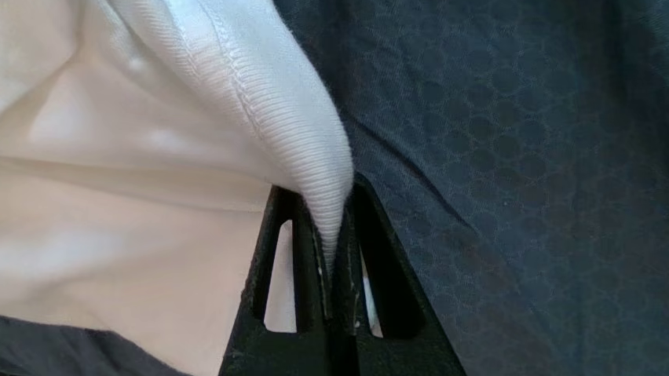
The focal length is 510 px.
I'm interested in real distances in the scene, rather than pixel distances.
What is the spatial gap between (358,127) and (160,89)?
0.060 metres

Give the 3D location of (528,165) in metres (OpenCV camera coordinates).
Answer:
(0.054, -0.006, 0.149)

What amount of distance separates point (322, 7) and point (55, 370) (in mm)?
206

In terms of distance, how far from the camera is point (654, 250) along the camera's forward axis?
0.486ft

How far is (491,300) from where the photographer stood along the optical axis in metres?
0.157

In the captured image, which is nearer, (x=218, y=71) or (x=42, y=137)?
(x=218, y=71)

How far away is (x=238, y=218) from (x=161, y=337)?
0.174ft

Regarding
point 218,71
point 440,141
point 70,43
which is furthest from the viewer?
point 440,141

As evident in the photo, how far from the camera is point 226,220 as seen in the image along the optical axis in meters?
0.146

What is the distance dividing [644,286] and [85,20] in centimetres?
17.1

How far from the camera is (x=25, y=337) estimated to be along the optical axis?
0.713ft

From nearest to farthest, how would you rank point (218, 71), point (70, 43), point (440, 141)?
point (218, 71) → point (70, 43) → point (440, 141)

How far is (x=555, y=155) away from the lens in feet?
0.482

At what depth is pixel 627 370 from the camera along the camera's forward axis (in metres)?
0.158

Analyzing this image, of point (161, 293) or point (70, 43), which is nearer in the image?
point (70, 43)

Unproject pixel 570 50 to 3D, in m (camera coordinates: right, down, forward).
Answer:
(0.061, -0.036, 0.141)

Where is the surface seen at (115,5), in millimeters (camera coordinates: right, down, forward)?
(-56, -46, 124)

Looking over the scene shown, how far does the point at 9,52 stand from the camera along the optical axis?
136mm

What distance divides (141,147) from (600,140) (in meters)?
0.124

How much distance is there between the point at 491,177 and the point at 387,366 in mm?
87

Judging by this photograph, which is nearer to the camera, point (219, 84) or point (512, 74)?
point (219, 84)

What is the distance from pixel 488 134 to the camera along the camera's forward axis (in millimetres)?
149

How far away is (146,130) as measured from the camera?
13.3cm
